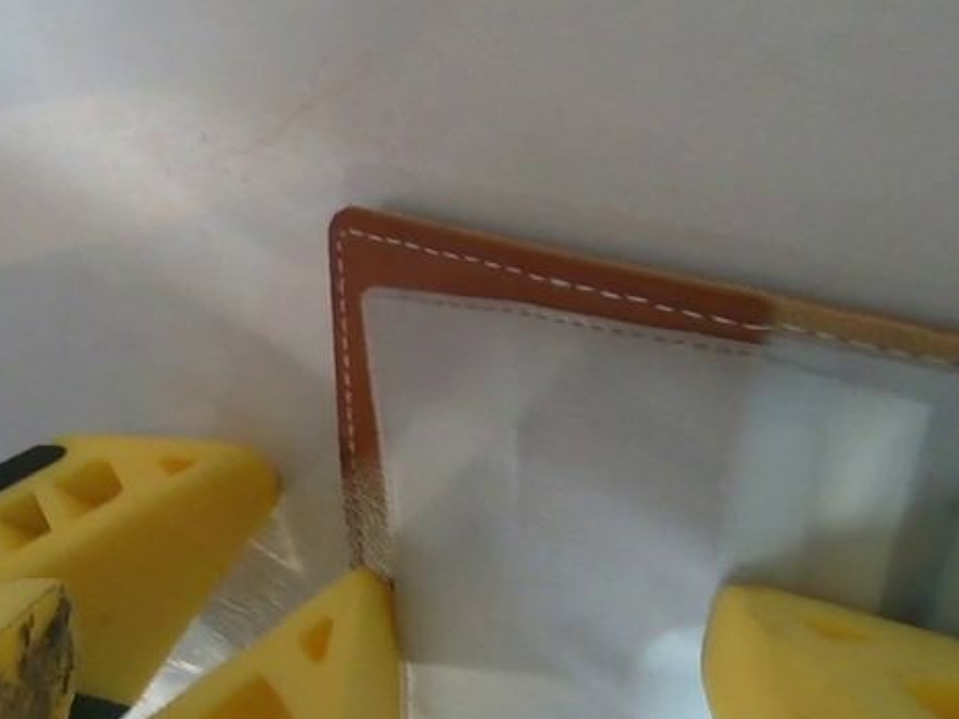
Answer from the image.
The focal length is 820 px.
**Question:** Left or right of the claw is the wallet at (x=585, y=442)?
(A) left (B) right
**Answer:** B

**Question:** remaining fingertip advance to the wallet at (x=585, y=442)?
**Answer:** 1.7cm

